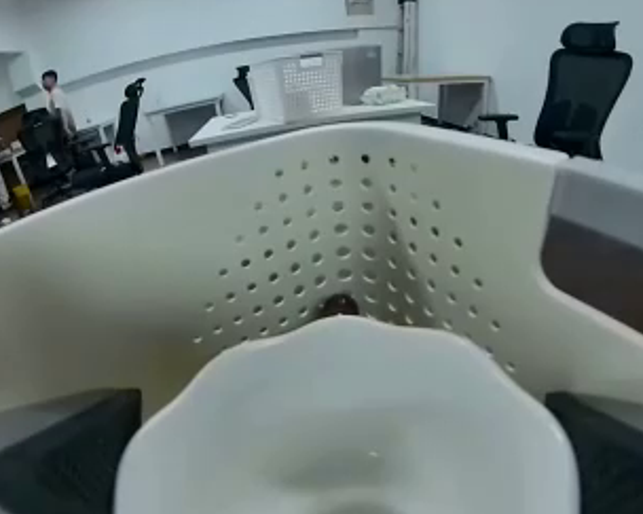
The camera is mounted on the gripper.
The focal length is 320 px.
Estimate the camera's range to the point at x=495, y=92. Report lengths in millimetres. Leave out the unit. 2840
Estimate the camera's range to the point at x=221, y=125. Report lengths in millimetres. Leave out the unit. 1193
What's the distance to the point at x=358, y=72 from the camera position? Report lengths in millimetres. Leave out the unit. 1166
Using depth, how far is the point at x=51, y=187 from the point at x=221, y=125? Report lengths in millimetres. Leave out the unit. 4039
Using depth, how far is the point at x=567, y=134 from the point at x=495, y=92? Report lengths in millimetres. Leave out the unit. 2374
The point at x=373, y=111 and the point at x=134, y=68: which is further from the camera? point at x=134, y=68
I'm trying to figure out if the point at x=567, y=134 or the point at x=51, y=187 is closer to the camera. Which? point at x=567, y=134
